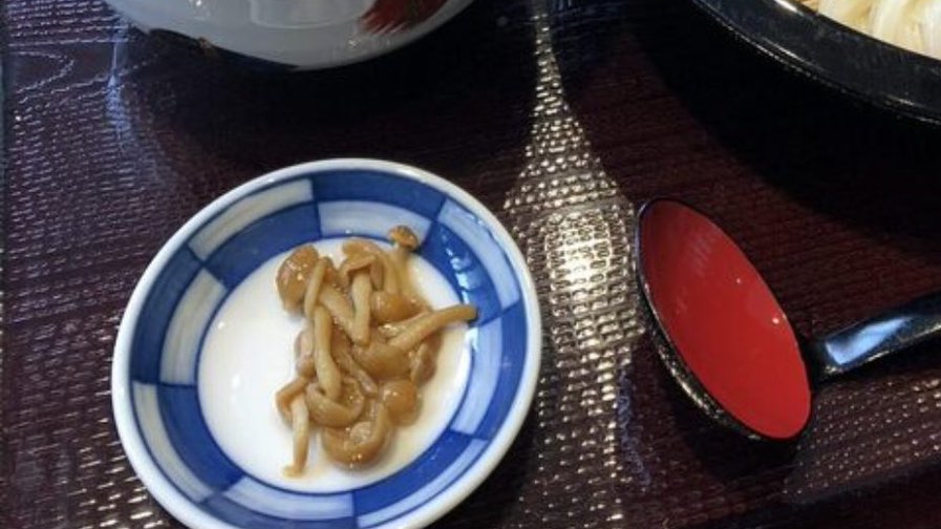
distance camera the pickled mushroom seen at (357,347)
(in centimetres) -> About 36.9 centimetres.
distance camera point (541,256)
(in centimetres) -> About 39.9 centimetres.
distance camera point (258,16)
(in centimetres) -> About 37.7 centimetres.
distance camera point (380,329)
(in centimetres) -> About 37.3 centimetres.
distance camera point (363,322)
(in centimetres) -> About 37.0 centimetres.
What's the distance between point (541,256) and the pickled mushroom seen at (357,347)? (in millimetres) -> About 49 millimetres.
